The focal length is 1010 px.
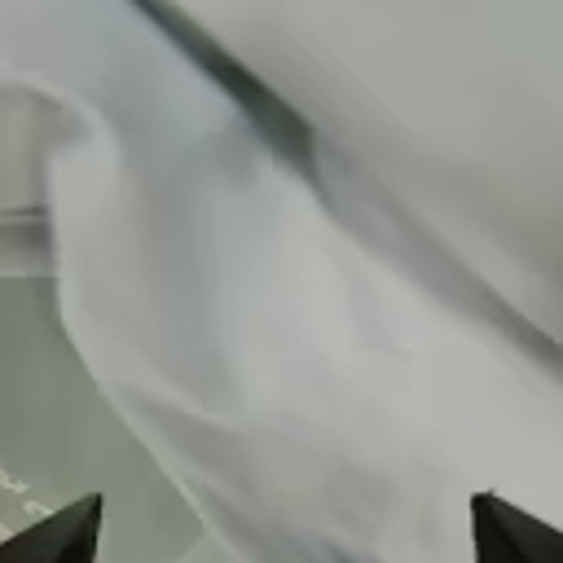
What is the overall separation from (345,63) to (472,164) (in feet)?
0.116

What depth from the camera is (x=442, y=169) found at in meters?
0.216

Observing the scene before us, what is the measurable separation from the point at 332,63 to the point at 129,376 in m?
0.117

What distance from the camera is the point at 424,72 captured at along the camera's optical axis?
0.209m

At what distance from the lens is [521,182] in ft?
0.681

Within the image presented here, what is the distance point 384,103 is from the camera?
0.218 m

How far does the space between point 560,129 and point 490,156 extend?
16 millimetres

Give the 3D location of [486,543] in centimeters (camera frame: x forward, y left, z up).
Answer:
(18.4, -3.8, -4.8)

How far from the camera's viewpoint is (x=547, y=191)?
20.5 cm

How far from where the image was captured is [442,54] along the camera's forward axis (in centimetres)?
20.6

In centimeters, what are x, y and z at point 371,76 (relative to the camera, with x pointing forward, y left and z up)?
(21.7, -1.9, 4.3)

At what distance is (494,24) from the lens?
196 millimetres

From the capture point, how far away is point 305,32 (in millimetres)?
222

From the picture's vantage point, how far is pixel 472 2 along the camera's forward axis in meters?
0.197

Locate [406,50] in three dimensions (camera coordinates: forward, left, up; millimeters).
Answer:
(210, -26, 47)
